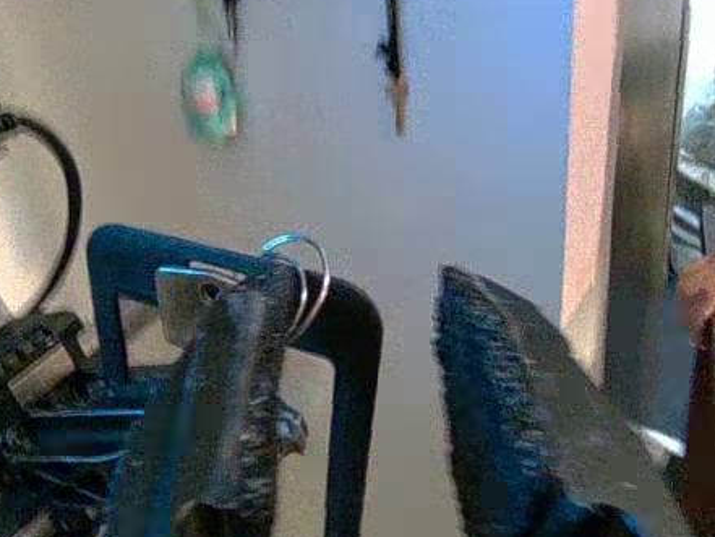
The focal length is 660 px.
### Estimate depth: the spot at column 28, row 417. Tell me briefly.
Close to 153mm.

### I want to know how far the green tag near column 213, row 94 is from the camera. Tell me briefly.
Around 721mm.

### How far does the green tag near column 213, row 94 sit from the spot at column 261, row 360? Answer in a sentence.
It's about 686mm.

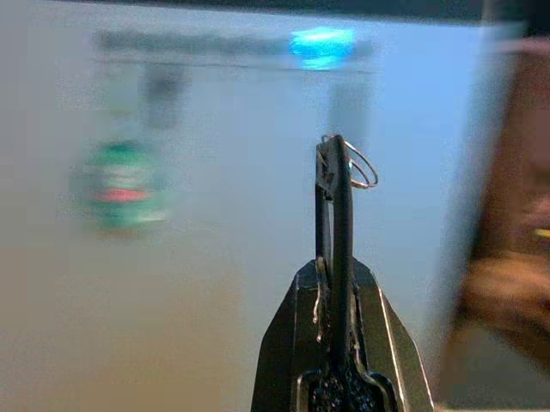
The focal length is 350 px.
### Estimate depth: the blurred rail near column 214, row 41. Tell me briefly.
Close to 335mm.

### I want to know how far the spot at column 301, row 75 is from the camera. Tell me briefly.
Around 348mm.

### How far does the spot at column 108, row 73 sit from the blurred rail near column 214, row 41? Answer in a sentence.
It's about 107mm.

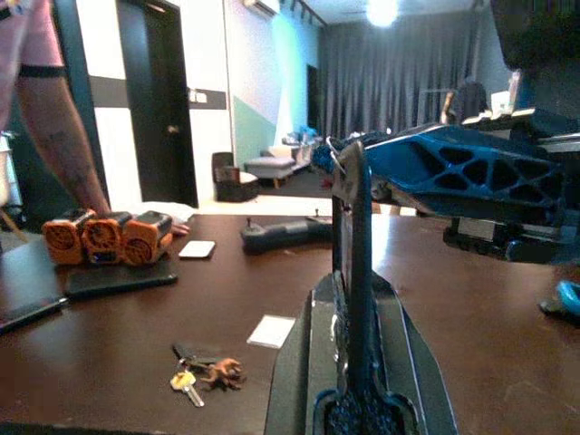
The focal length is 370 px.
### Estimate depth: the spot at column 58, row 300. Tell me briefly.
Close to 504mm.

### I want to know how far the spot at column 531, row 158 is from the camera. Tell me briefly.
Around 107mm.

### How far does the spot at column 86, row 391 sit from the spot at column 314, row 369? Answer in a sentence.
It's about 376mm.

